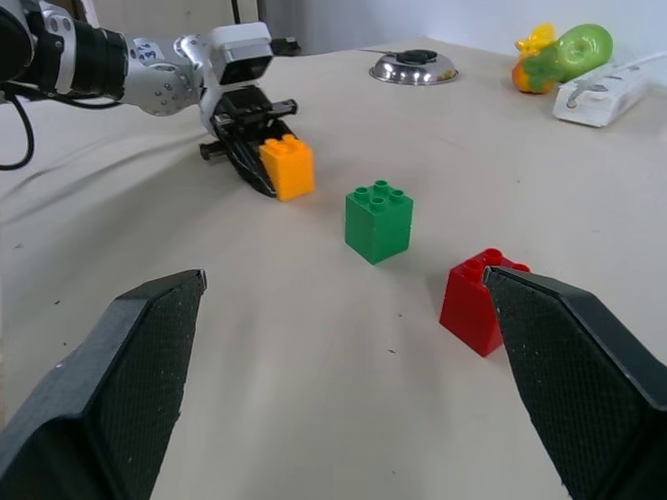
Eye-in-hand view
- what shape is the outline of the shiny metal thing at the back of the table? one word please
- round
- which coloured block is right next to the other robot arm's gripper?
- the orange block is right next to the other arm's gripper.
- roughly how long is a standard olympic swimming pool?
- an olympic swimming pool is 50 metres long.
- From this vantage point, how far off is the green cube at pixel (x=377, y=219)? Report lengths in metres. Round it. Reply in plain English.
- Along the camera's viewing axis, the green cube at pixel (x=377, y=219) is 0.25 m out.
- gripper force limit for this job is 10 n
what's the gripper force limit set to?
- 10 n
- Give your best guess for how wide the green cube at pixel (x=377, y=219) is. Report lengths in metres. Round it. Reply in plain English.
- From the image, the width of the green cube at pixel (x=377, y=219) is estimated at 0.04 m.
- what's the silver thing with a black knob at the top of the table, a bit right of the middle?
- it looks like a metal pot lid.
